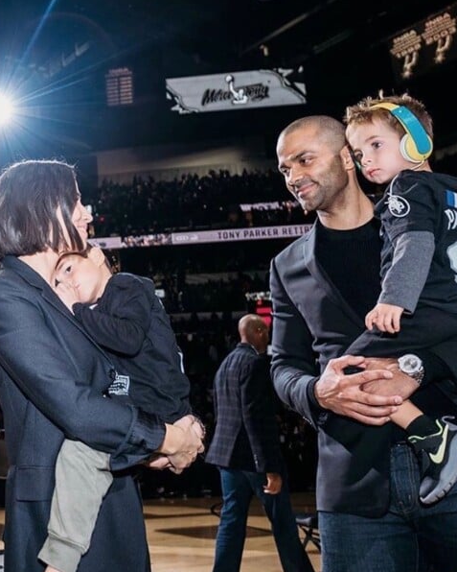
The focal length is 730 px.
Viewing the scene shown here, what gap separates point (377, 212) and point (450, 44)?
9.32 metres

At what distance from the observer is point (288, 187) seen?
2.19m

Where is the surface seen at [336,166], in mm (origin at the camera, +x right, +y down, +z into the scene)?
(308, -340, 2091)

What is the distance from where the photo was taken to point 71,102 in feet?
63.8

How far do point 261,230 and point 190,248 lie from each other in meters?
3.28

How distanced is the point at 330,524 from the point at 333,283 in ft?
2.06

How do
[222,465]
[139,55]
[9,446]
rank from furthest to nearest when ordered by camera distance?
[139,55] → [222,465] → [9,446]

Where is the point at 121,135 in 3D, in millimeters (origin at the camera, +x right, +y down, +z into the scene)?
(-3267, -4563, 22297)

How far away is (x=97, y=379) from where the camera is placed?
5.80 ft

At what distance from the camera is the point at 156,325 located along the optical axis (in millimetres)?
2398

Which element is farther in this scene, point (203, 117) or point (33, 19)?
point (203, 117)

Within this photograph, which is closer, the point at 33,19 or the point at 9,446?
the point at 9,446

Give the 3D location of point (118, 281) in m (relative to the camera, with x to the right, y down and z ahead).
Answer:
(-0.38, -0.01, 2.49)

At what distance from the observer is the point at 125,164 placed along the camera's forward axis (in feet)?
75.0

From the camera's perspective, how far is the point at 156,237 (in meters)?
19.0

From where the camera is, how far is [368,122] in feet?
6.95

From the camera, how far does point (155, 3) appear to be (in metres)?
14.8

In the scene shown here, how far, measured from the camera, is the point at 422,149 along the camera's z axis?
2.07 metres

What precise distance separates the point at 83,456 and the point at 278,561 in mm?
4874

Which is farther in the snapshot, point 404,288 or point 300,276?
point 300,276

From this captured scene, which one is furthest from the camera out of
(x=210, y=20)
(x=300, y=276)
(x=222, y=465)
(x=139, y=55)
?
(x=139, y=55)

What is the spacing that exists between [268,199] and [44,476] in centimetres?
1833

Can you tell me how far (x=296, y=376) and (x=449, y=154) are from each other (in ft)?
54.1
